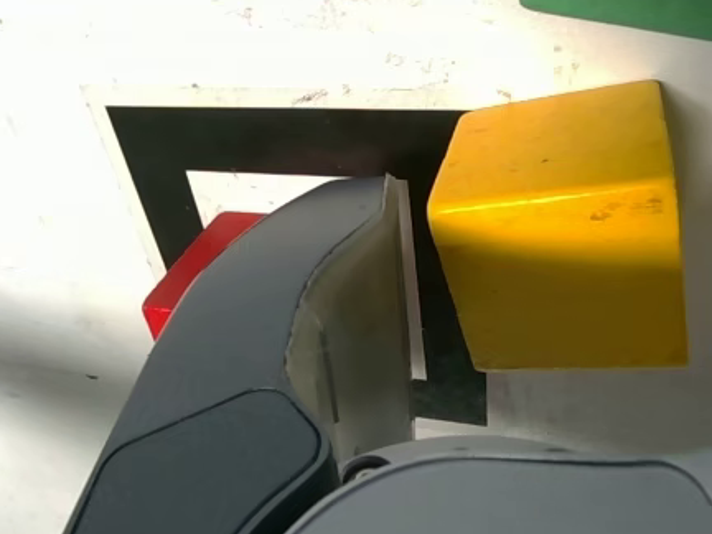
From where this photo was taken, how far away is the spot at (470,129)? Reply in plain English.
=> The camera sees the spot at (470,129) at a depth of 12.9 cm.
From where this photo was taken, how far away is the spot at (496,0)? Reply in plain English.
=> The camera sees the spot at (496,0) at a depth of 12.3 cm.
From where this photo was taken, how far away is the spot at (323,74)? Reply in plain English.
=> The camera sees the spot at (323,74) at a depth of 14.5 cm.
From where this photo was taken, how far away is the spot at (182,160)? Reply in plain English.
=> The camera sees the spot at (182,160) at a depth of 17.3 cm.
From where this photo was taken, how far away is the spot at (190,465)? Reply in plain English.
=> The camera sees the spot at (190,465) at a depth of 7.0 cm.
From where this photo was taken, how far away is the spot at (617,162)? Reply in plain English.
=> The camera sees the spot at (617,162) at a depth of 10.1 cm.
